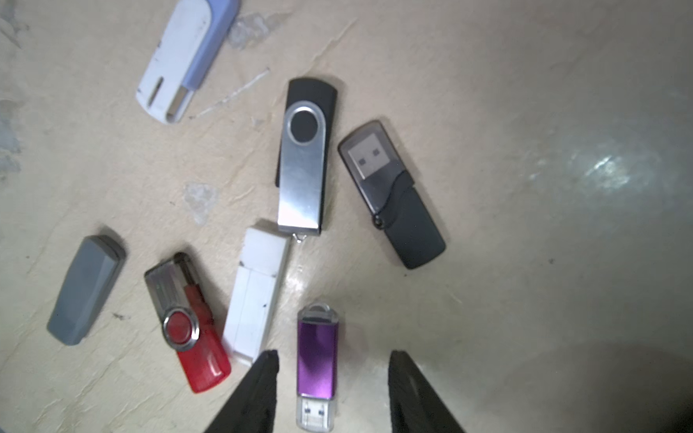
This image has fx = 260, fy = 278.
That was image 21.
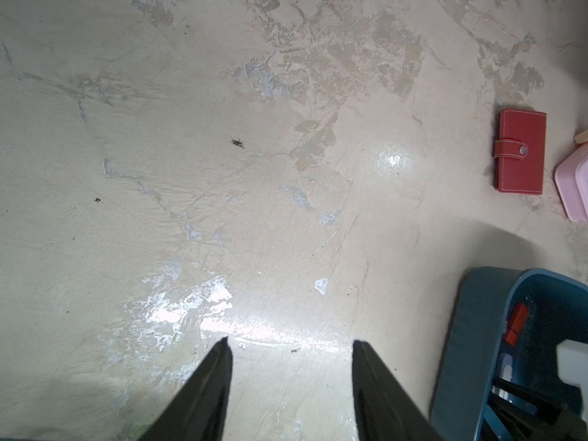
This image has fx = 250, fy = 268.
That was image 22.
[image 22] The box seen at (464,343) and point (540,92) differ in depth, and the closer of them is the box seen at (464,343).
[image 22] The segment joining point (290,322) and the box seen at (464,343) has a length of 0.216 m.
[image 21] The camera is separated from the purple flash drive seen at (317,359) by 0.109 m.
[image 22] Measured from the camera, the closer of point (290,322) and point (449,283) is point (290,322).
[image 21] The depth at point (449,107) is 0.104 m.
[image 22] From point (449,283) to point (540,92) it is 0.299 m.
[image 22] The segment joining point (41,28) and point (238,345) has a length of 0.312 m.
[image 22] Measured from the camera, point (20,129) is 0.204 m away.
